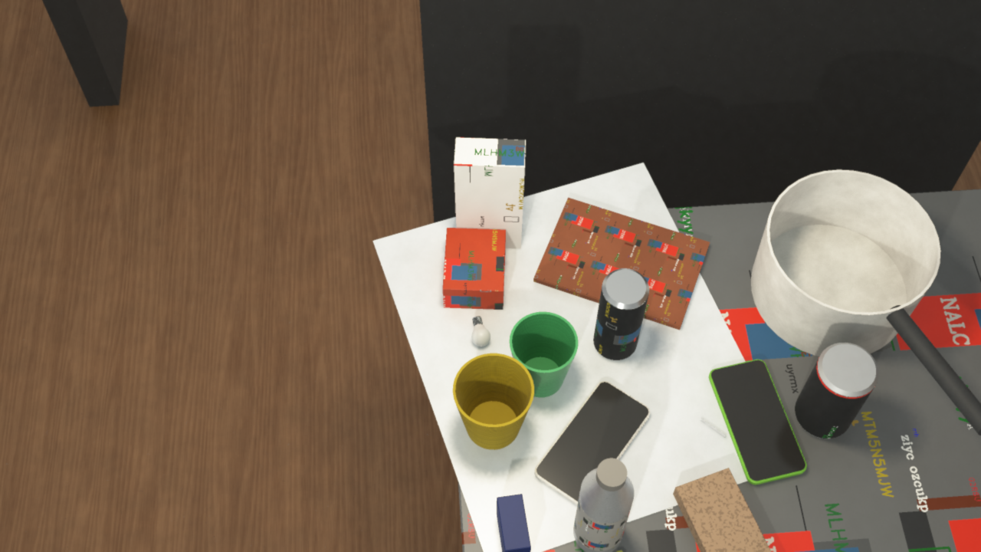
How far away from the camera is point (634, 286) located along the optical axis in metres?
1.347

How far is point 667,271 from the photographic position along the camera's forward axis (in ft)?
4.931

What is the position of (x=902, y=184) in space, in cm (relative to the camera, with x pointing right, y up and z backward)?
(74.0, 16.5, -216.9)

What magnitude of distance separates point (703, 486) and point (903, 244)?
0.409m

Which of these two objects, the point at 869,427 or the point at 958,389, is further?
the point at 869,427

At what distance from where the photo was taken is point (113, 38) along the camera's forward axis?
278.8 centimetres

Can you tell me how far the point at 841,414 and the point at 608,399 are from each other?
26.2 centimetres

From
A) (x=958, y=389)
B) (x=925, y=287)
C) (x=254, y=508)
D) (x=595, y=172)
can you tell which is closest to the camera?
(x=958, y=389)

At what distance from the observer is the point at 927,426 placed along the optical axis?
140.8 cm

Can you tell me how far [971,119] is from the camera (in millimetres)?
2017

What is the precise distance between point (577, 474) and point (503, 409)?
0.388 feet

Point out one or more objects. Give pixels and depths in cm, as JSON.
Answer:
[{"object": "bulb", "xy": [480, 332], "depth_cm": 144.2}, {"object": "phone", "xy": [757, 422], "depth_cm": 140.0}]

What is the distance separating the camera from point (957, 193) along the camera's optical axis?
157.8 centimetres

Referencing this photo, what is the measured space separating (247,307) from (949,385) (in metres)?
1.600

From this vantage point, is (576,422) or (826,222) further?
(826,222)

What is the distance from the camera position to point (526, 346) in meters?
1.420

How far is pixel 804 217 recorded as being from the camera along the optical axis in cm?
152.8

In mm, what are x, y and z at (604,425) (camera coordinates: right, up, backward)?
(132, -173, -1397)
